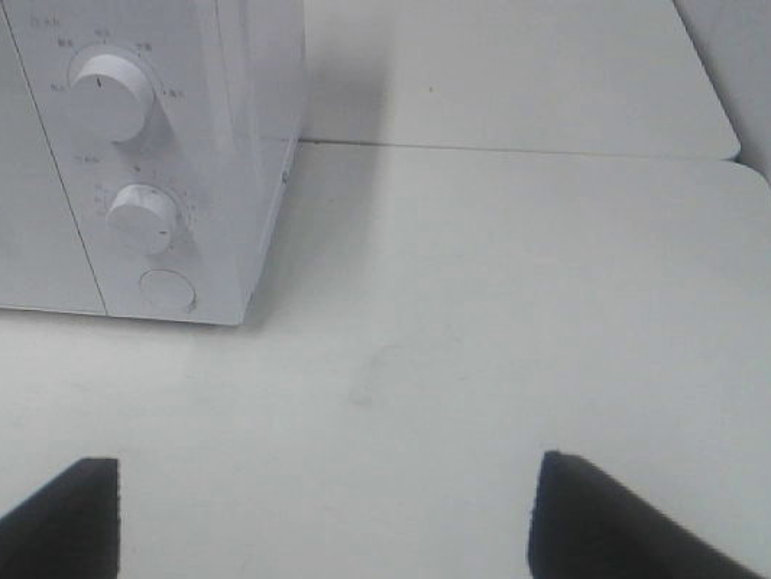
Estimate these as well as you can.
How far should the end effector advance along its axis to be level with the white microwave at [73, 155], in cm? 29.4 cm
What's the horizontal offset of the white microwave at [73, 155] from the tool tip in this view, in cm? Left 12.9 cm
